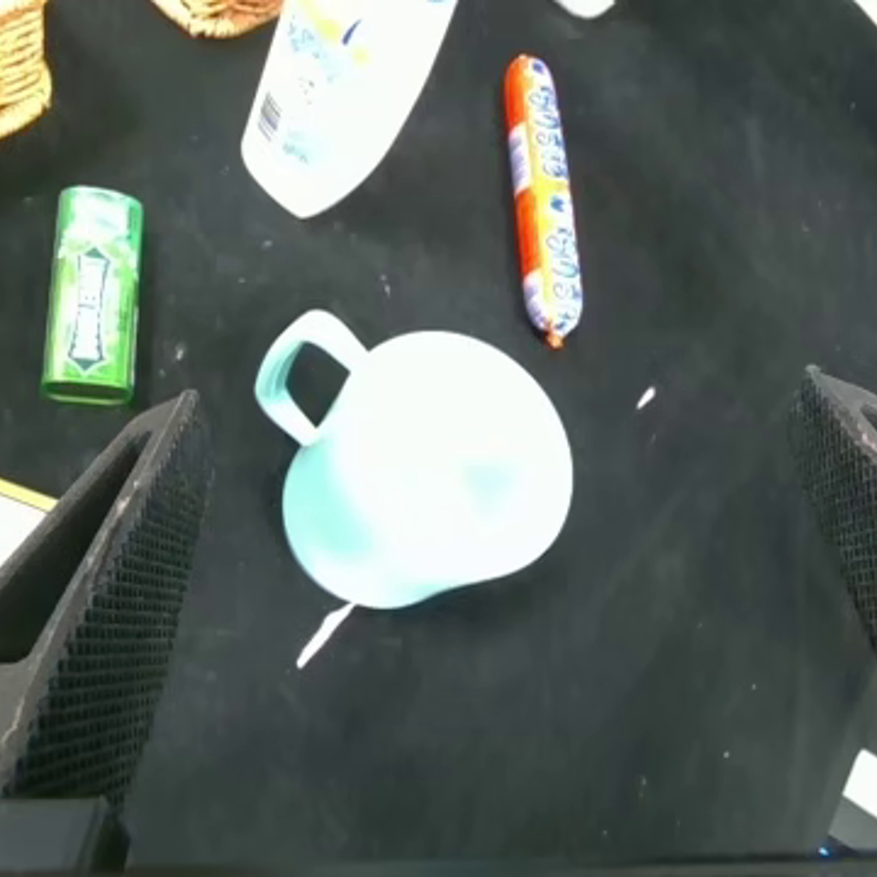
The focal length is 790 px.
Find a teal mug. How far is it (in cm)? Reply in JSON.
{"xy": [427, 488], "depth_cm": 23.0}
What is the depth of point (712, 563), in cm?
38.2
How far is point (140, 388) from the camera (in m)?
0.298
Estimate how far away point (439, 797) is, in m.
0.286
